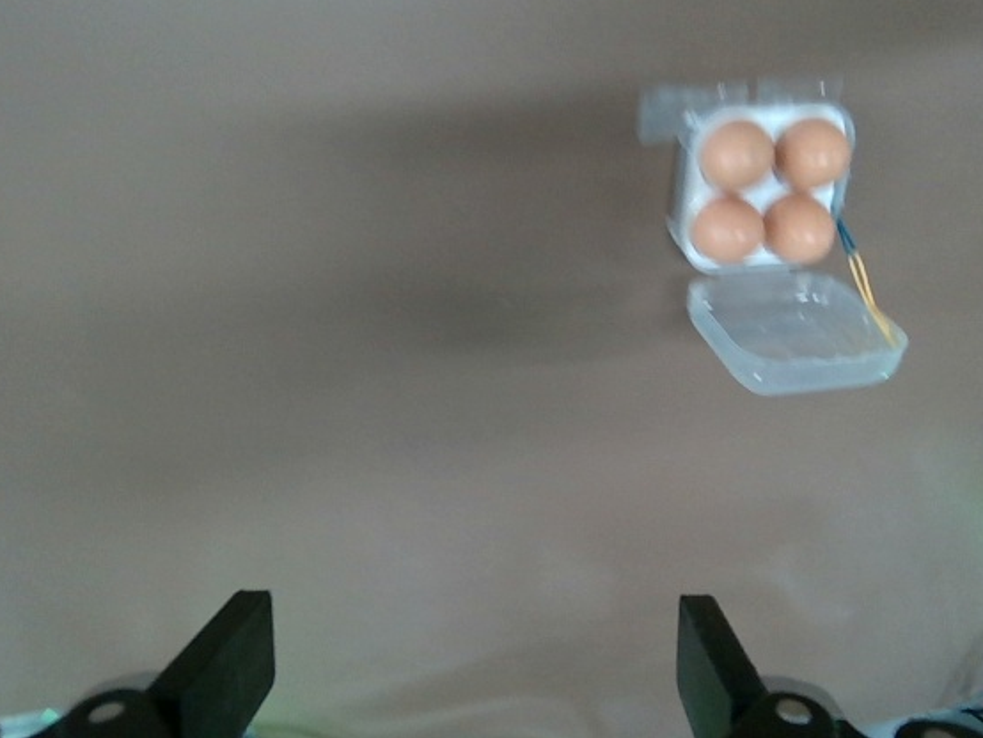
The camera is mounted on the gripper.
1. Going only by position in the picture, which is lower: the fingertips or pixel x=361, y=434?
the fingertips
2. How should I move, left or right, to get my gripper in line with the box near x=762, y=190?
right
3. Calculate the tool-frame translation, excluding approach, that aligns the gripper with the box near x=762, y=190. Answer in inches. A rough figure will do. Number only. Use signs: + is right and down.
[6, -5]
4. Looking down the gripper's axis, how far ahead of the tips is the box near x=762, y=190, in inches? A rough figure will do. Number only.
10
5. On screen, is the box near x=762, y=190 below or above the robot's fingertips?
above
